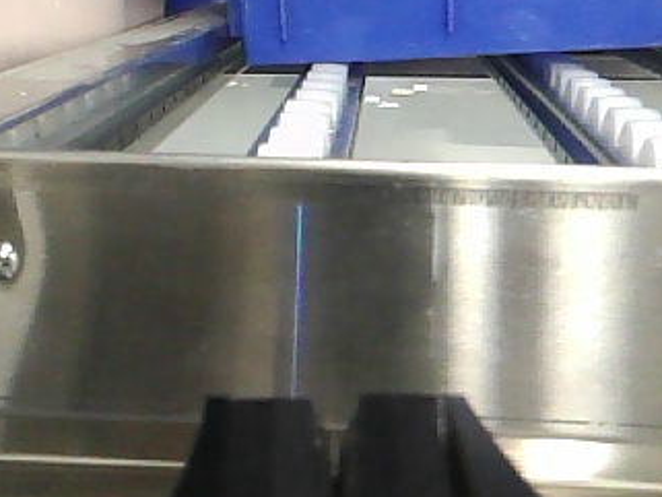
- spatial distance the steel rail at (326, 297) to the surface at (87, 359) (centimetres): 5.6
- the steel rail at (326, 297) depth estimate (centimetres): 22.7
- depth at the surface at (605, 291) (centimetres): 22.5
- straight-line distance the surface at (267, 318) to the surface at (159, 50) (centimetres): 25.8
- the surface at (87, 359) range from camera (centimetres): 23.4
